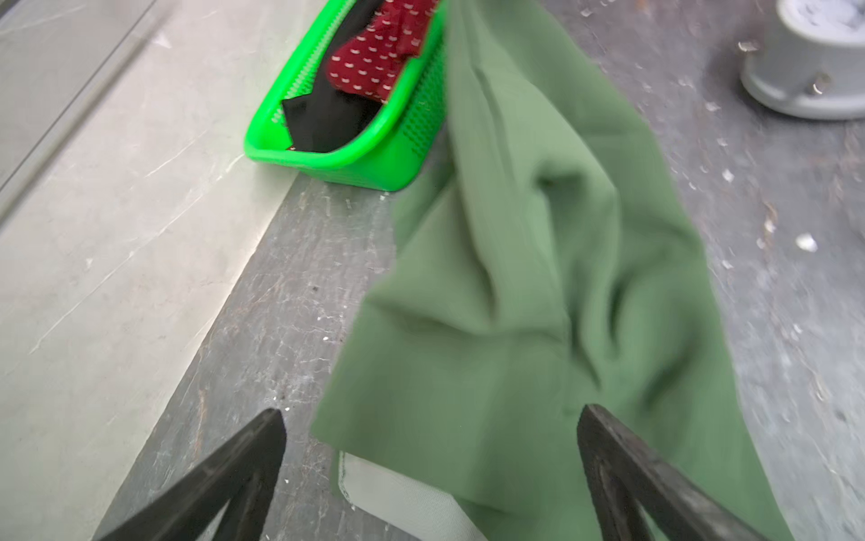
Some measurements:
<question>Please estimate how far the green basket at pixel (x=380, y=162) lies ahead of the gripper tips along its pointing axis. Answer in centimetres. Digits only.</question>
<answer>24.6</answer>
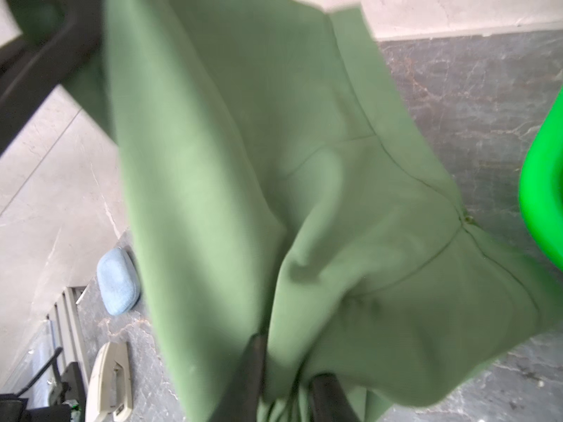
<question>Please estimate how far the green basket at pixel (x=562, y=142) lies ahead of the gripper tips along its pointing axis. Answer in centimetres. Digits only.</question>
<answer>8.1</answer>
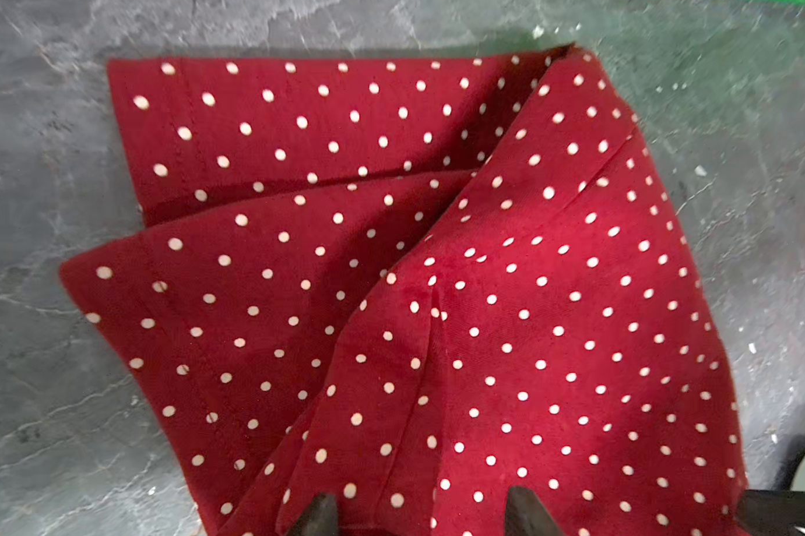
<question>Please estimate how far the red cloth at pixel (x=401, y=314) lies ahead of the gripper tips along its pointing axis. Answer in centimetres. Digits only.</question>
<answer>4.0</answer>
